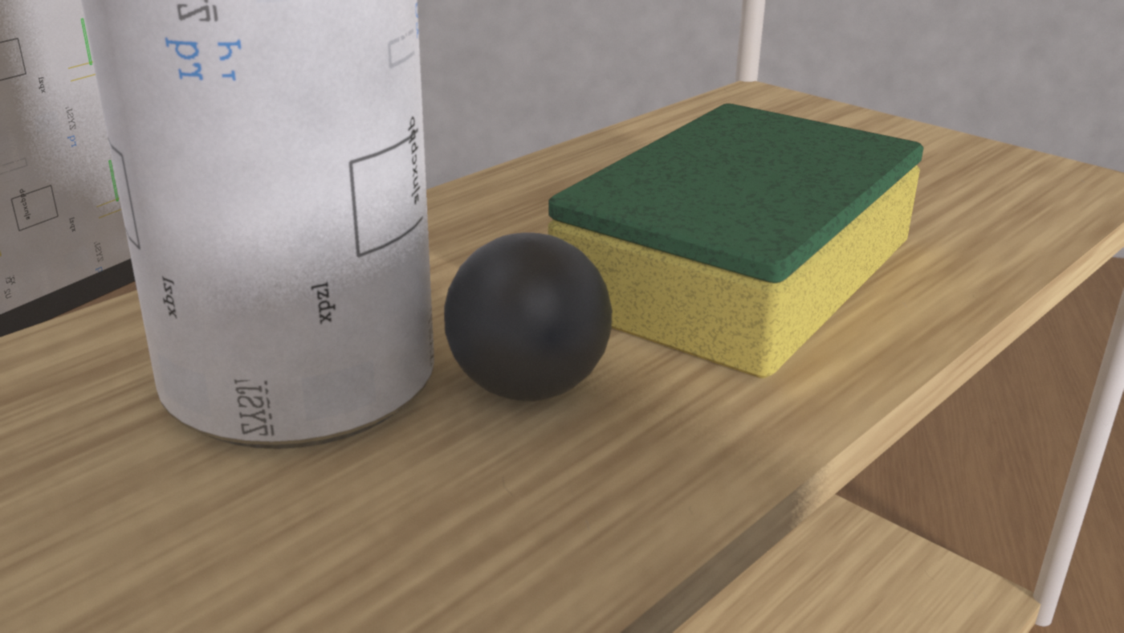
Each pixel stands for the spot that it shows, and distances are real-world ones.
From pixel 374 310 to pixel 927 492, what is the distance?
42.6cm

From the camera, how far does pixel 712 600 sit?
19.10 inches

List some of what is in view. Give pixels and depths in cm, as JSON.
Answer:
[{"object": "sponge", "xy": [741, 230], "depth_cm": 27.0}]

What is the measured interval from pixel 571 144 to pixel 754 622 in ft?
0.73

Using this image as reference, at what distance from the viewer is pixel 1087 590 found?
0.51m

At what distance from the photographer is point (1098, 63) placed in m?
2.45

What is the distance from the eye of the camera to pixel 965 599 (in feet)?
1.60

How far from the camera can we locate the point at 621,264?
0.28 meters

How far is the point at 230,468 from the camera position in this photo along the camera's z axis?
236 millimetres

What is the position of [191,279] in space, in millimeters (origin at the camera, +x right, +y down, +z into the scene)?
(-75, -7, 220)

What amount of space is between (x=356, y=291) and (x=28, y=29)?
0.25 metres

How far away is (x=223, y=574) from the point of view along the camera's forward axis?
0.679ft

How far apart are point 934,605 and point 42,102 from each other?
0.43m

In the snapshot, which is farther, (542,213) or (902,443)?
(902,443)

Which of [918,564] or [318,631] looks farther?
[918,564]

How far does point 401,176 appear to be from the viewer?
0.748 feet

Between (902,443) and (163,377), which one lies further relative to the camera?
(902,443)

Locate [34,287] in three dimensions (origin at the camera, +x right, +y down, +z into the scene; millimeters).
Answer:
(-208, -12, 429)
